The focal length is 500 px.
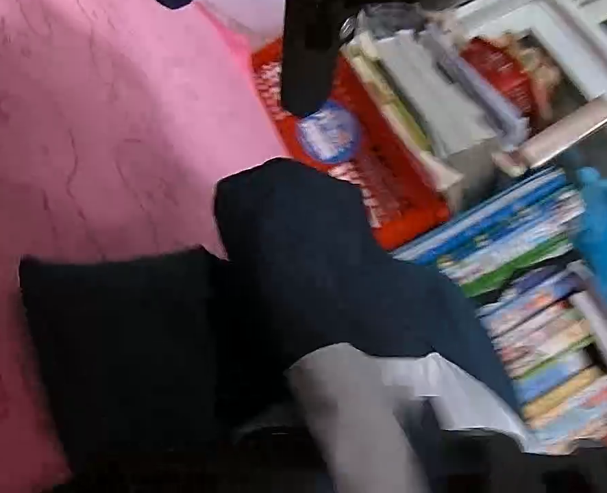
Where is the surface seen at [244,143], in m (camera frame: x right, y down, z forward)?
(-0.051, -0.087, 0.427)

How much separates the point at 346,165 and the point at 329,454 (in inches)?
22.58

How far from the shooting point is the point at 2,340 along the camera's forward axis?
93 mm

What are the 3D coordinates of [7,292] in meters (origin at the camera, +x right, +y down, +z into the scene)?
(-0.067, 0.009, 0.102)

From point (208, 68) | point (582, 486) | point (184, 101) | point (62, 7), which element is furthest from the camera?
point (208, 68)

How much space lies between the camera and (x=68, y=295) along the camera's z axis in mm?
109

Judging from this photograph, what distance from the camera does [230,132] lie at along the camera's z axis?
1.301 feet

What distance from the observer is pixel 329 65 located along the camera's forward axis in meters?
0.116

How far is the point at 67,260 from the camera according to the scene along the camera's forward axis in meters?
0.130

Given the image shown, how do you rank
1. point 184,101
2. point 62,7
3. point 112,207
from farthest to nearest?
point 184,101, point 62,7, point 112,207

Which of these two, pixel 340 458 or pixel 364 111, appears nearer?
pixel 340 458

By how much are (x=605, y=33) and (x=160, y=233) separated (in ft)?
3.163

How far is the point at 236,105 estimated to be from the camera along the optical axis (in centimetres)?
48.1

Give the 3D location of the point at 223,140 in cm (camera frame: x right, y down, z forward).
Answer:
(-5.9, -7.7, 36.4)

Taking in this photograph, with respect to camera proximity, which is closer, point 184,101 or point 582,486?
point 582,486

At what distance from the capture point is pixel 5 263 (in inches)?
4.16

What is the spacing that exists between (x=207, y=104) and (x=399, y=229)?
30.7 cm

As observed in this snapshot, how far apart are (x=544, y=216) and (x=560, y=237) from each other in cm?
3.9

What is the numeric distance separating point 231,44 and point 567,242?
0.513 m

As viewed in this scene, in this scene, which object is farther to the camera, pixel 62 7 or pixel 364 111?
pixel 364 111

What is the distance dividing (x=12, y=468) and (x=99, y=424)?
0.021m

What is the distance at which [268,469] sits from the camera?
7.9 centimetres

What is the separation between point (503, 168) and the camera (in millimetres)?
586
